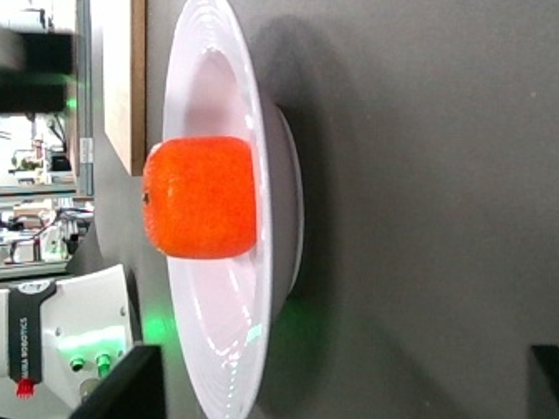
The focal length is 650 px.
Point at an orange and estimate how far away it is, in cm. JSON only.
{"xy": [197, 177], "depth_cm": 31.4}
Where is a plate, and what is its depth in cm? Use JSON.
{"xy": [227, 298], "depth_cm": 36.3}
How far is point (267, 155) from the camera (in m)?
0.23
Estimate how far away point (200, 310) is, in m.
0.38
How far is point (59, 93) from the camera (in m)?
0.34
